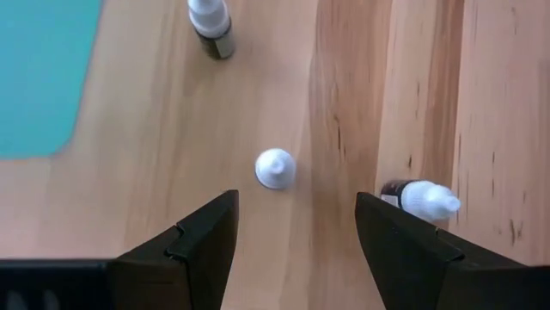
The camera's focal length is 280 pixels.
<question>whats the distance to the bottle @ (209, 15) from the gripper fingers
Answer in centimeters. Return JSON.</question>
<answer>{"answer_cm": 9.1}</answer>
